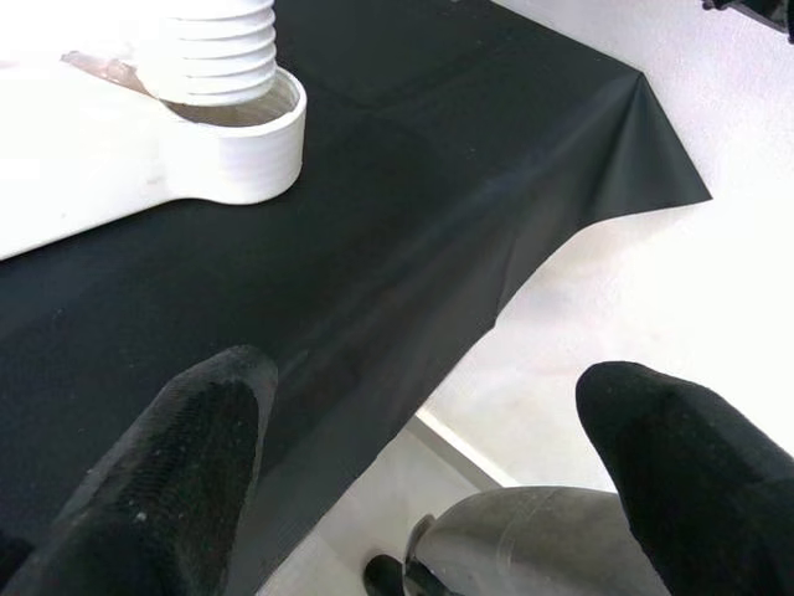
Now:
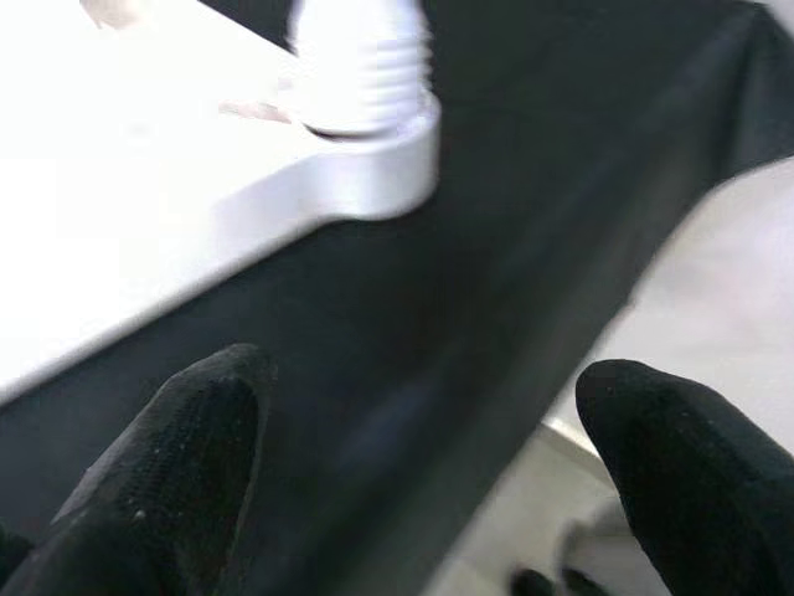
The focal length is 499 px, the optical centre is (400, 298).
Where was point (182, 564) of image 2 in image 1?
on the gripper
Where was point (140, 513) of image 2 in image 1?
on the gripper
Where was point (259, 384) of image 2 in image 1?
on the gripper
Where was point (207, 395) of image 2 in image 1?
on the gripper
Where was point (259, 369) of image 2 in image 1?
on the gripper
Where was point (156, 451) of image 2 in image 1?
on the gripper
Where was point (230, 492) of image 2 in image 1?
on the gripper
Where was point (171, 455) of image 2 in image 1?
on the gripper
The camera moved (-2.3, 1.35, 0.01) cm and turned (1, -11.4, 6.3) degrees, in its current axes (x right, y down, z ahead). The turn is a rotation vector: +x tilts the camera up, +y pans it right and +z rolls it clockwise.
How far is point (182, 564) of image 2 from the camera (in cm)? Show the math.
Same point in image 1: it moves with the camera, so can't triangulate
Depth by eye ≈ 6.1 cm
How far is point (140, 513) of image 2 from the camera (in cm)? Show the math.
Same point in image 1: it moves with the camera, so can't triangulate
Depth by eye ≈ 5.7 cm
